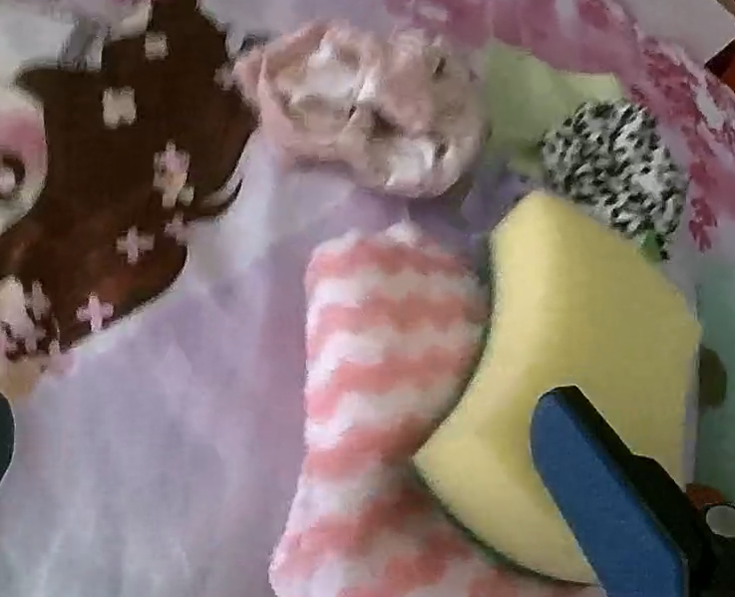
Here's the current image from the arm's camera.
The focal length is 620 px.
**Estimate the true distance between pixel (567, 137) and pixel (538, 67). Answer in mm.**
66 millimeters

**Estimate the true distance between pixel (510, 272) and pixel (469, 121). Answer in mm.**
78 millimeters

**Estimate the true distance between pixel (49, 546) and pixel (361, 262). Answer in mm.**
117 millimeters

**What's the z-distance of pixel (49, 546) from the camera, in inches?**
5.5 inches

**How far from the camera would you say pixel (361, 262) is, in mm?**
171 millimeters

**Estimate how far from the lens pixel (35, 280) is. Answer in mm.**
158 millimeters

